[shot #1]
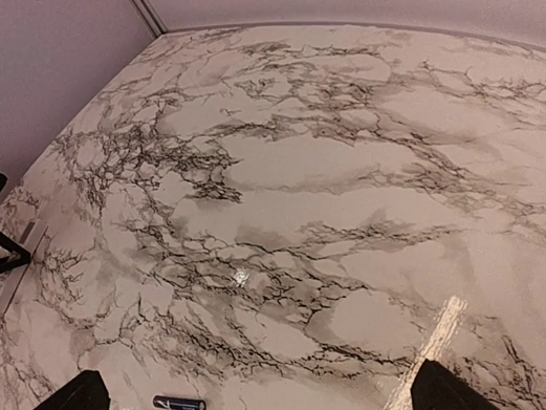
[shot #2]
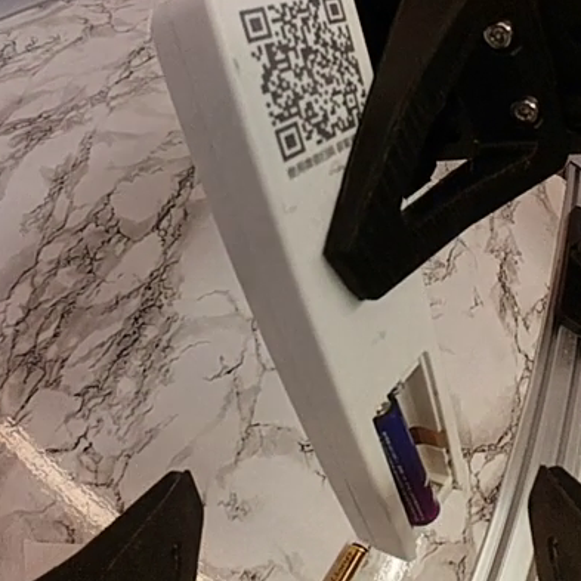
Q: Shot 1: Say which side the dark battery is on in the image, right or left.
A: left
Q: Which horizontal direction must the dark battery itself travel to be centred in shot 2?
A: left
